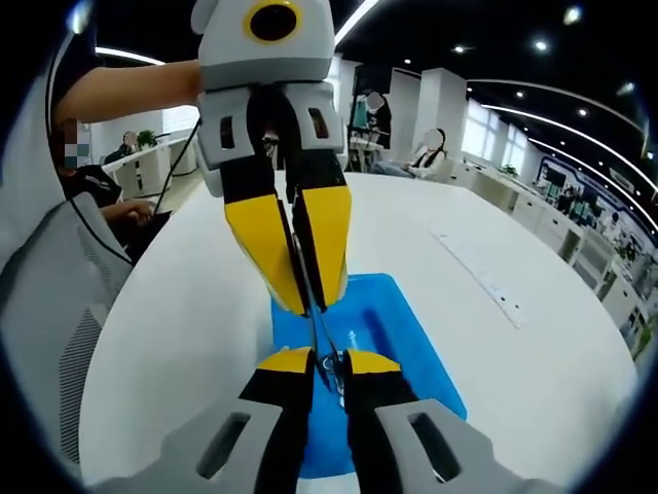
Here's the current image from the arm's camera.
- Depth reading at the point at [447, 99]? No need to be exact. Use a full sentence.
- The z-distance from the camera to the point at [447, 99] is 2.92 metres.
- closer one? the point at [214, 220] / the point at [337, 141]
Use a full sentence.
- Depth-wise, of the point at [214, 220] and the point at [337, 141], the nearer is the point at [337, 141].
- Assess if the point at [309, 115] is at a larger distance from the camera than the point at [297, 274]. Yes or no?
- yes
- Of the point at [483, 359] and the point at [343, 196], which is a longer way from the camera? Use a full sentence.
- Of the point at [483, 359] and the point at [343, 196], the one with the larger depth is the point at [483, 359].
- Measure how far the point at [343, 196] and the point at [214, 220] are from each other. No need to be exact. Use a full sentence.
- The point at [343, 196] and the point at [214, 220] are 0.39 metres apart.
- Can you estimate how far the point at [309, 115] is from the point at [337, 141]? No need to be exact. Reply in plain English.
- Straight-line distance, the point at [337, 141] to the point at [309, 115]: 0.02 metres.
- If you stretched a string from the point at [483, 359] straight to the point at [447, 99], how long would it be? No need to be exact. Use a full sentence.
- Measured in 3D, the distance from the point at [483, 359] to the point at [447, 99] is 4.55 metres.
